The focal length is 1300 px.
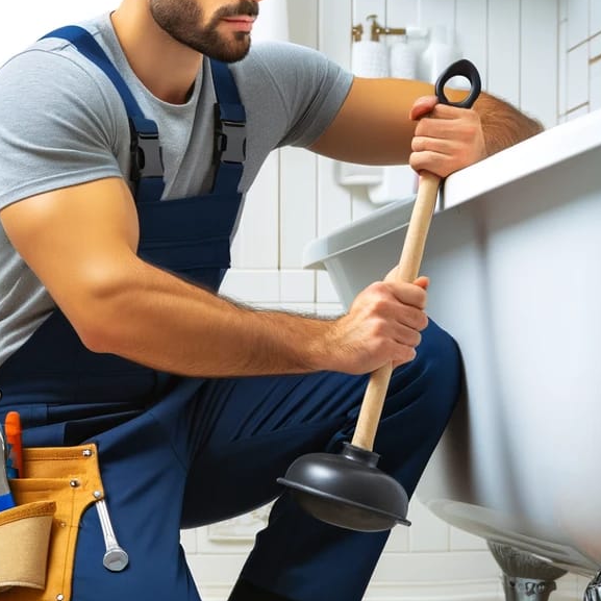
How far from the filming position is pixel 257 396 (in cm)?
177

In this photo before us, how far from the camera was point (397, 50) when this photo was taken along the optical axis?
274 centimetres

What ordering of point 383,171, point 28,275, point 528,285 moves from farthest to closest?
point 383,171
point 28,275
point 528,285

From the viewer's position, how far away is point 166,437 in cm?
166

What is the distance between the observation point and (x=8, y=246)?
1.65 meters

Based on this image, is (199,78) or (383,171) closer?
(199,78)

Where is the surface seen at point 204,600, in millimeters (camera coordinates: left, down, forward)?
(198, 619, 2671)

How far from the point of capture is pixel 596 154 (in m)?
1.20

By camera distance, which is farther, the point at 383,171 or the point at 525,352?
the point at 383,171

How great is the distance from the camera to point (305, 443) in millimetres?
1759

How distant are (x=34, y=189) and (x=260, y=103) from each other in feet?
1.50

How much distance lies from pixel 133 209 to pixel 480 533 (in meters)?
0.69

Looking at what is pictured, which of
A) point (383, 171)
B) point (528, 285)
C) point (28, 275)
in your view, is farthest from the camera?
point (383, 171)

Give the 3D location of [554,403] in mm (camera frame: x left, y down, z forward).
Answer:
(-265, 108, 1375)

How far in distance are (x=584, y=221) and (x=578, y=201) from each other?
0.02 metres

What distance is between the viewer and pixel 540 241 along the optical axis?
1.35 meters

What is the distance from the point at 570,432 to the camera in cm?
135

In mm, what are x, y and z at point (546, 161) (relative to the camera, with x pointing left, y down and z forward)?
(-231, -130, 1238)

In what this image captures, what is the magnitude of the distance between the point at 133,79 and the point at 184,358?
0.42 m

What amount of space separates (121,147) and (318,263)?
0.54m

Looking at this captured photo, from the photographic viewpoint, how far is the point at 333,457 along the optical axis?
4.72ft

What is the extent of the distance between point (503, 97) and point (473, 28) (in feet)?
0.54
